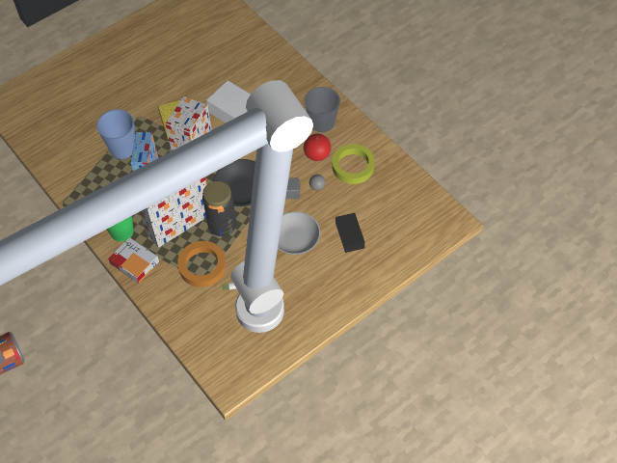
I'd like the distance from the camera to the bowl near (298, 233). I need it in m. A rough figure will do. Around 2.3 metres.
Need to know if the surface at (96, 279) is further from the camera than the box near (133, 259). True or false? True.
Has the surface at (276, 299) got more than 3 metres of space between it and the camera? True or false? False.
